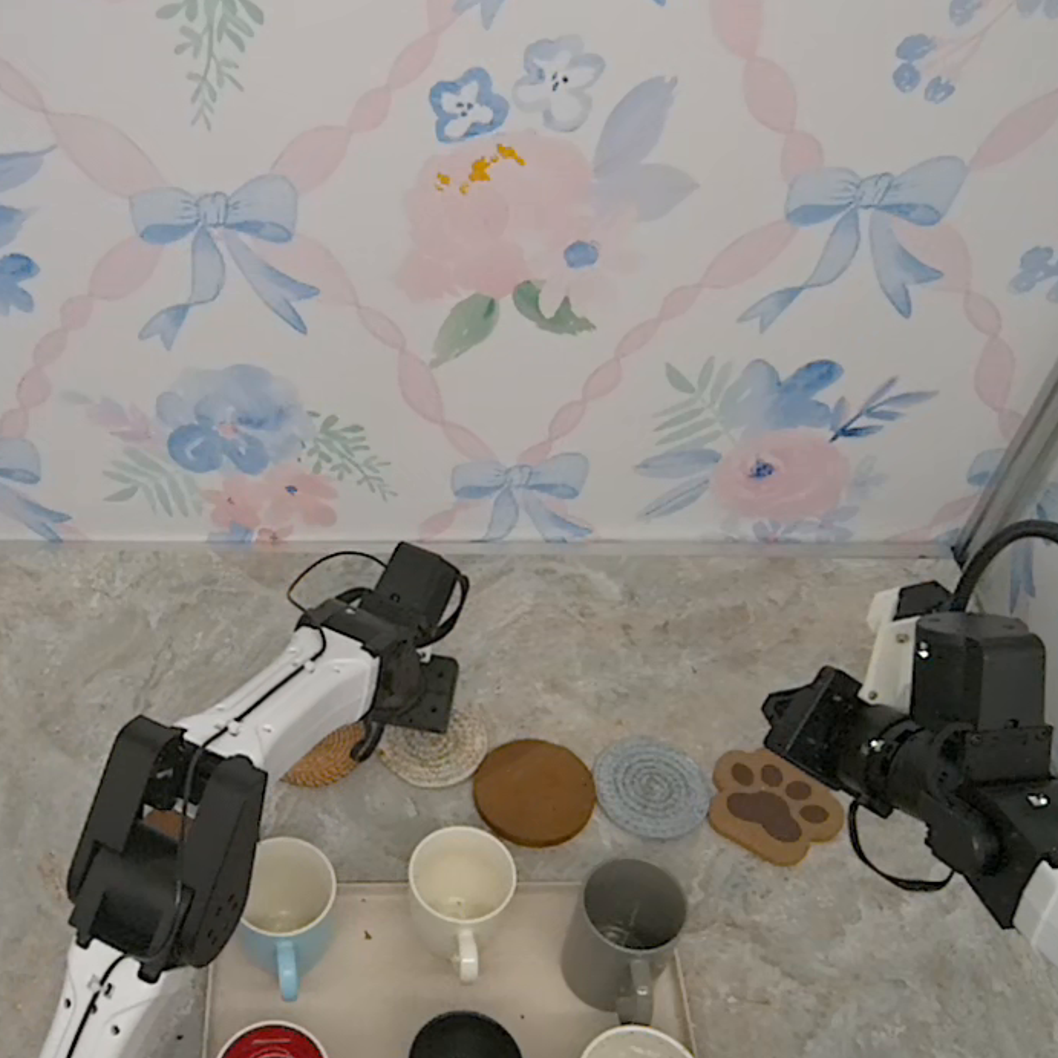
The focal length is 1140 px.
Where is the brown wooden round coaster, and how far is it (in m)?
(533, 792), 1.042 m
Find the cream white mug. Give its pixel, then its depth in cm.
(460, 876), 92.8 cm
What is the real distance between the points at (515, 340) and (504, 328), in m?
0.016
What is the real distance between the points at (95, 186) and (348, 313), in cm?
24.3
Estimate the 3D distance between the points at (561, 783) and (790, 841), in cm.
20.4
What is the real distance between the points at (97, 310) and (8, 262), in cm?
8.4
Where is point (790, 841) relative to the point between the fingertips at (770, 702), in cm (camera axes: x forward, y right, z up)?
16.3, 7.6, -12.7
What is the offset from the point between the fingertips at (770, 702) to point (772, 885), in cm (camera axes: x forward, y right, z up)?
14.4, 5.3, -16.2
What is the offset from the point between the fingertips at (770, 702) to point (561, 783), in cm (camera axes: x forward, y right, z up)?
20.5, -11.9, -8.0
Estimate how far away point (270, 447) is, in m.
1.171
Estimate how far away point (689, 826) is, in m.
1.016
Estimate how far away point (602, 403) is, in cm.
112.5
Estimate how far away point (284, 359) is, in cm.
108.3
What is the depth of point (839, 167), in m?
0.951
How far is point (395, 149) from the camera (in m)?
0.934
